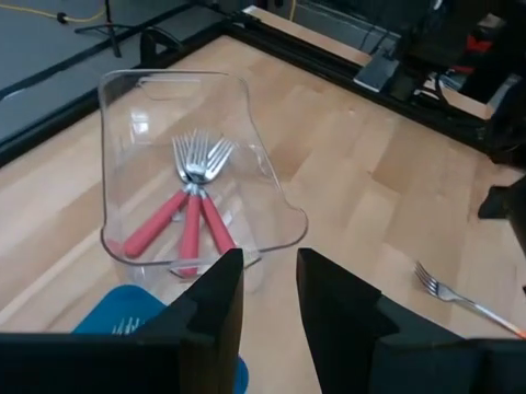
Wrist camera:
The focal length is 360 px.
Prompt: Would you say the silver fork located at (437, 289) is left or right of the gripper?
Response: right

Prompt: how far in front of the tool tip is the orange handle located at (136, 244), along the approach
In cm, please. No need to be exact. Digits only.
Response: 24

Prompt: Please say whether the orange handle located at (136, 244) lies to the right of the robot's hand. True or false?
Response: False

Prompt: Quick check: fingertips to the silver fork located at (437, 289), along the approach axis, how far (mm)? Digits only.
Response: 251

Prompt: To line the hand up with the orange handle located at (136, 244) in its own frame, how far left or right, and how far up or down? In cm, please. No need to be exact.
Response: left by 11, down by 12

